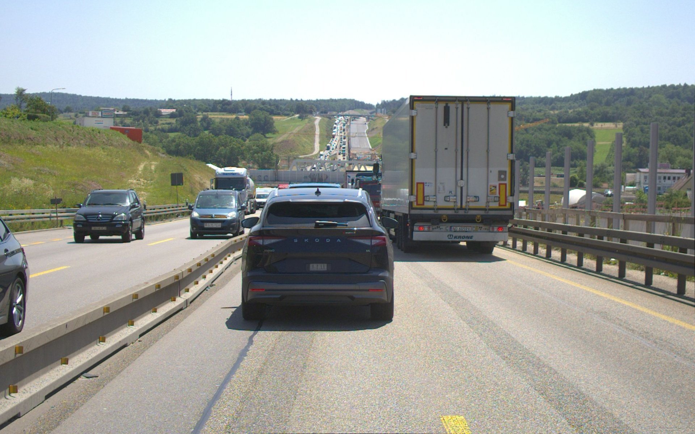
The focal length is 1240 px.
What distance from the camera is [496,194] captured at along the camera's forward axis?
1186 inches

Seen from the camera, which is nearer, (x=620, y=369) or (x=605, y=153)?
(x=620, y=369)

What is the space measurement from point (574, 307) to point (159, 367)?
7.99 m

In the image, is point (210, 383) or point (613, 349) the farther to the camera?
point (613, 349)

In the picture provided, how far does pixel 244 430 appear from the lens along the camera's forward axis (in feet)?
26.3

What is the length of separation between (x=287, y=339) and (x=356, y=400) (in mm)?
3823

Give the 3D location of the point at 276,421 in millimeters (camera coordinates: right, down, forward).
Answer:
(-464, 1405, 8406)

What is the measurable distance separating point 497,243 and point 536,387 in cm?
2282

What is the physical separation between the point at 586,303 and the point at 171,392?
9647 mm

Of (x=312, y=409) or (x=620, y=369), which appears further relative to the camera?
(x=620, y=369)

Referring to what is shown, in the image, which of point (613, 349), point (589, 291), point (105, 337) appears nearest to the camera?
point (105, 337)

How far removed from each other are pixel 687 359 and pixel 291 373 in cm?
395

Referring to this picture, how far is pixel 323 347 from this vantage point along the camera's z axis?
40.9ft

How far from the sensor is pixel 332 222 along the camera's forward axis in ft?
45.4

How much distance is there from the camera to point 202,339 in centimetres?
1306

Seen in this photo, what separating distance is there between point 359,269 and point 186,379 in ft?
12.6

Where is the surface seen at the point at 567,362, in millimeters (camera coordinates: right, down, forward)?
(2100, 1406, 11697)

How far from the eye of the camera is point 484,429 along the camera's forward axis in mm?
8183

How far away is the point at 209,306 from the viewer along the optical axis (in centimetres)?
1688

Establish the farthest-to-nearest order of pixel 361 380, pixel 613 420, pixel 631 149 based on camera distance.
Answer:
pixel 631 149, pixel 361 380, pixel 613 420

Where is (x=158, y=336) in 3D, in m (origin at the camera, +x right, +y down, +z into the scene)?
(-2.02, 1.32, 13.39)

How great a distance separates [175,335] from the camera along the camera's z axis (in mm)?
13346

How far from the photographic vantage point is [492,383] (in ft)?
33.4
